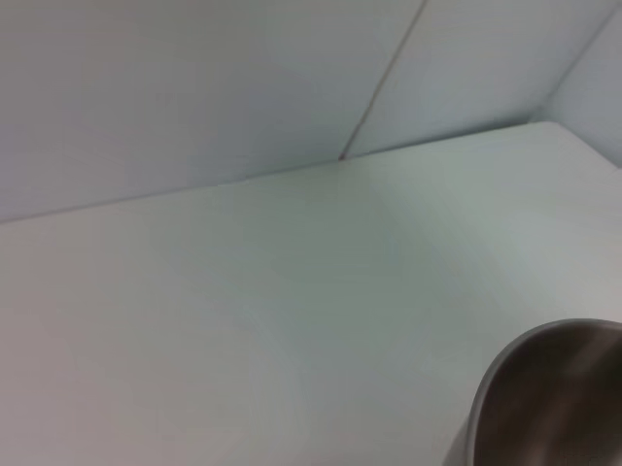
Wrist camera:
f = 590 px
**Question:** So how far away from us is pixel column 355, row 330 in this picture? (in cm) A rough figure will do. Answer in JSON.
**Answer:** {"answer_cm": 36}

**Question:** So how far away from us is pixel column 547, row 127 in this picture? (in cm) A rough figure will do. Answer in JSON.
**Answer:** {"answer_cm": 71}

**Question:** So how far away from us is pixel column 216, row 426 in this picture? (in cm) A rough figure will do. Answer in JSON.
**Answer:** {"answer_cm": 28}

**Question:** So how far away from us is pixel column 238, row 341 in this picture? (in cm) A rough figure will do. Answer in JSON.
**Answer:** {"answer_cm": 32}

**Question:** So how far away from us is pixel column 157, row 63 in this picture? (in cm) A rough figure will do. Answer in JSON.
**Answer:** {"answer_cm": 30}

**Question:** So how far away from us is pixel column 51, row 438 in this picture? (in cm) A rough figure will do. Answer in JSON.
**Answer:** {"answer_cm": 25}

